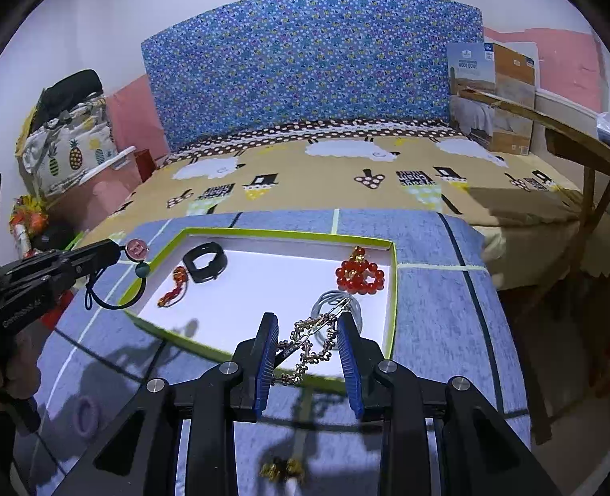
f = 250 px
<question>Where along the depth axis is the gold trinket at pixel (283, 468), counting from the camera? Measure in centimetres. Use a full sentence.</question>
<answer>Seen from the camera, the gold trinket at pixel (283, 468) lies at a depth of 11.2 centimetres.</answer>
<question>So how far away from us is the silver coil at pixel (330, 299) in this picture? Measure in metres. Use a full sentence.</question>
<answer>The silver coil at pixel (330, 299) lies at roughly 0.224 metres from the camera.</answer>
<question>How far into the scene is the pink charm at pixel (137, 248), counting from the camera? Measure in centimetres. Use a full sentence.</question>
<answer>Along the camera's viewing axis, the pink charm at pixel (137, 248) is 16.4 centimetres out.</answer>
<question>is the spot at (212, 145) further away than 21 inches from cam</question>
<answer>yep</answer>
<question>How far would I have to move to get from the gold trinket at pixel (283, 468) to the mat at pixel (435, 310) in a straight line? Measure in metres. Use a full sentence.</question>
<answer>Between the gold trinket at pixel (283, 468) and the mat at pixel (435, 310), the distance is 0.185 metres.</answer>
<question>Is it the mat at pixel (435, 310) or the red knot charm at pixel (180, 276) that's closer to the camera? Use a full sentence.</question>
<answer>Looking at the mat at pixel (435, 310) and the red knot charm at pixel (180, 276), what sits nearer the lens is the mat.</answer>
